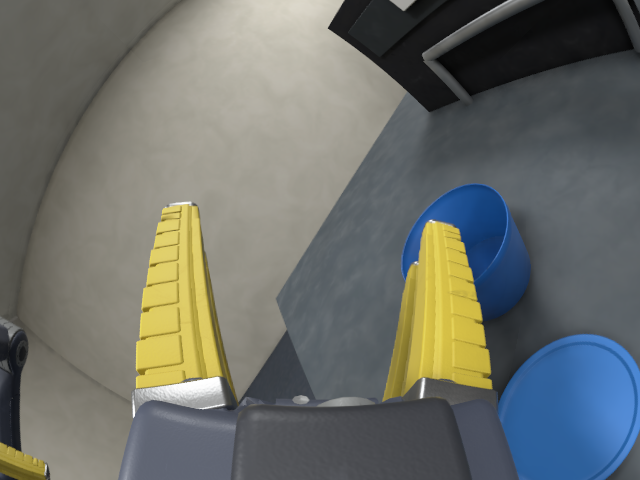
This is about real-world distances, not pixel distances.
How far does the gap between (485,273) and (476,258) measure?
0.100m

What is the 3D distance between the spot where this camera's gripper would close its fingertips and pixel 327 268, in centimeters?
36.8

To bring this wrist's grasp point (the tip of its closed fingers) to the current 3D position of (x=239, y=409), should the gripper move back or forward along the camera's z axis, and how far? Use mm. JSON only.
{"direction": "back", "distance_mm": 98}

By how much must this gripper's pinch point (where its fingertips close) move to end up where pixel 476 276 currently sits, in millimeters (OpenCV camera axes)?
(148, 32, 62)

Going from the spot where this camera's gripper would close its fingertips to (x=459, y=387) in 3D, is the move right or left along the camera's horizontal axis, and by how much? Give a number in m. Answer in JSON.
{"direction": "right", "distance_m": 0.041}

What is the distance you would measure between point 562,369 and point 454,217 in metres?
0.158

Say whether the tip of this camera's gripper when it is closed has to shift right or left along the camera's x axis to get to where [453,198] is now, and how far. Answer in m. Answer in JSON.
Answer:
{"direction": "right", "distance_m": 0.120}

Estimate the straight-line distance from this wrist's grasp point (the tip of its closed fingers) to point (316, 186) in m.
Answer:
2.496

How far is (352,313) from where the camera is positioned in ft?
1.160

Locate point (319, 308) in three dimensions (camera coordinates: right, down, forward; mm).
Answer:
(-1, 119, 445)

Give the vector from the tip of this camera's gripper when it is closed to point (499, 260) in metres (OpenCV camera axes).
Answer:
(0.113, 0.011, -0.015)

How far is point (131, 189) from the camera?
2.059m

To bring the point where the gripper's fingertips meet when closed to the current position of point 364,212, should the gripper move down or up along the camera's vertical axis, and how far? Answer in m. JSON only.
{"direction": "up", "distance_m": 0.055}

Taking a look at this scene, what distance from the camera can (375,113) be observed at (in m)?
2.657

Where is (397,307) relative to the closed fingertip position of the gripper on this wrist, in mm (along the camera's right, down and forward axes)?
(93, 76, 137)

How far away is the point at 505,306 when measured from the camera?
159 mm

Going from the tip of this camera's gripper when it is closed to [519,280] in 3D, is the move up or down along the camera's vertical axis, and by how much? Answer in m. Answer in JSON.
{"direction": "down", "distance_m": 0.028}

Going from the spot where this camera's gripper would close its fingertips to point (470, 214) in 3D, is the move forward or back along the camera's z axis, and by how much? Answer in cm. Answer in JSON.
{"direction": "forward", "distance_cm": 6.2}

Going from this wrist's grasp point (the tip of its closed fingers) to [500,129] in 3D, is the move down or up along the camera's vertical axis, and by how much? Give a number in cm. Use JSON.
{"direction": "up", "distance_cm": 14.8}

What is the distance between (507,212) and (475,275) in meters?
0.092
